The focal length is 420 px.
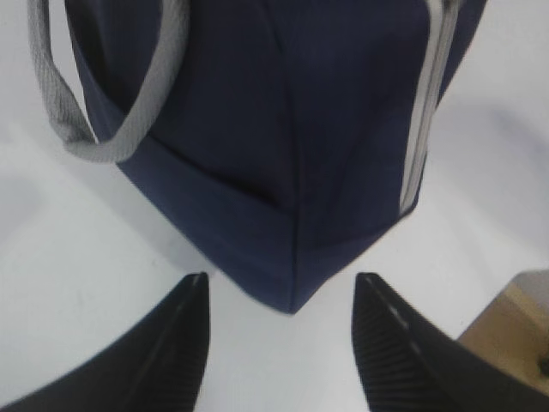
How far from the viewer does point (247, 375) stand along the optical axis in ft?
1.02

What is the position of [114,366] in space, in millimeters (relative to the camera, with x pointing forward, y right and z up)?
(73, -28, -30)

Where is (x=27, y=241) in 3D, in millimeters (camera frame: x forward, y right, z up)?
(311, -181, -36)

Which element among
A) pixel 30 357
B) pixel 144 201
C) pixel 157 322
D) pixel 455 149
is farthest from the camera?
pixel 455 149

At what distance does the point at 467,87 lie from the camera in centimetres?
48.9

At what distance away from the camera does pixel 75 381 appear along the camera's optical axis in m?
0.07

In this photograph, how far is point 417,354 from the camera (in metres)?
0.08

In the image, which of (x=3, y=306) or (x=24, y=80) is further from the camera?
(x=24, y=80)

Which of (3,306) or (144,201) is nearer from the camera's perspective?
(3,306)

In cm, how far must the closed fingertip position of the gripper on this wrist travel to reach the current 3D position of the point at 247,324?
21.8

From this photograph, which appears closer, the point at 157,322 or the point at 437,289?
the point at 157,322

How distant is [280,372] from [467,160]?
291 mm

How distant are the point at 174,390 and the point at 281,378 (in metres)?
0.25

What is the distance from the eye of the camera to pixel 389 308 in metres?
0.09

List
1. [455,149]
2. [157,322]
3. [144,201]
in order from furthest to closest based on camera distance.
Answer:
[455,149] > [144,201] > [157,322]

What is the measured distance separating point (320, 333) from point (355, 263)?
2.69 inches

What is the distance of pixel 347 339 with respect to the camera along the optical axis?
1.117 ft

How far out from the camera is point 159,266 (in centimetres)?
32.7

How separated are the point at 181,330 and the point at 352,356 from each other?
0.28 metres

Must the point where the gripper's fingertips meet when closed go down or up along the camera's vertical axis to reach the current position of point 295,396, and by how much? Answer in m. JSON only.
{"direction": "down", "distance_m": 0.119}

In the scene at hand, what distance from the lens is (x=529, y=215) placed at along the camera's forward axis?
0.44 meters

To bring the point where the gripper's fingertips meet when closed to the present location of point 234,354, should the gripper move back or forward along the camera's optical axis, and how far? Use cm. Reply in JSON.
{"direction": "forward", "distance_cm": 19.5}

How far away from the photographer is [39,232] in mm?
316

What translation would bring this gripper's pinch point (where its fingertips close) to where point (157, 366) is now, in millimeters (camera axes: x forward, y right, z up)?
(-47, -23, 2)

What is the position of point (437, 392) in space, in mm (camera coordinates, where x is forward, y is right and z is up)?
(66, 25, -31)

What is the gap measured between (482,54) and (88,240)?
0.49 m

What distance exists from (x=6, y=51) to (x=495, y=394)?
1.376 feet
